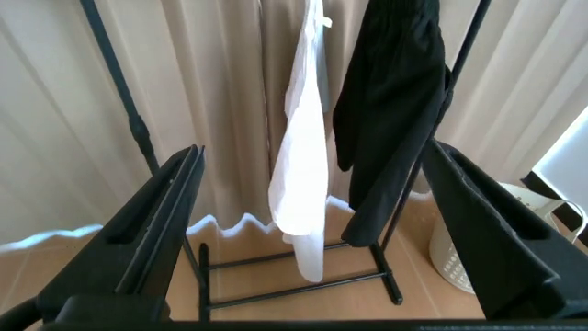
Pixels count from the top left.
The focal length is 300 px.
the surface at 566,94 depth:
1.03 m
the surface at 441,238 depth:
1.01 m
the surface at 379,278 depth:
1.05 m
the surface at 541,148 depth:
1.22 m
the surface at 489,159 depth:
1.24 m
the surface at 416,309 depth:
0.97 m
